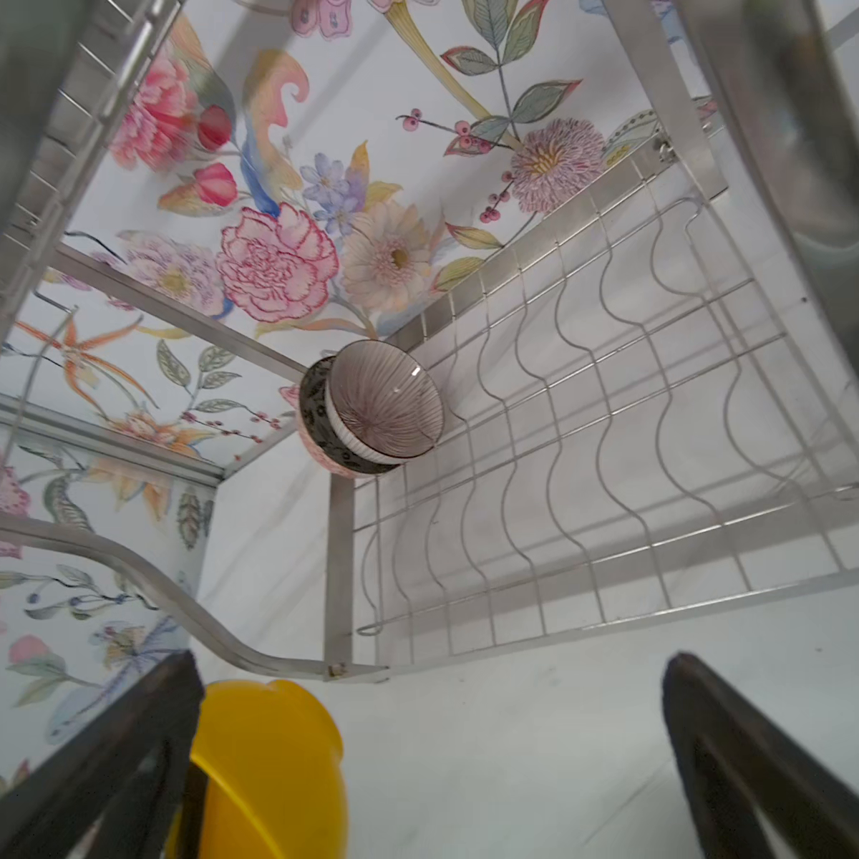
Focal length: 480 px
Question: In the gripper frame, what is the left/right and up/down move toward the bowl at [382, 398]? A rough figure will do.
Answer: 5 centimetres left; 11 centimetres down

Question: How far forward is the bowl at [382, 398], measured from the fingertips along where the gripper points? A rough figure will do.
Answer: 35 centimetres

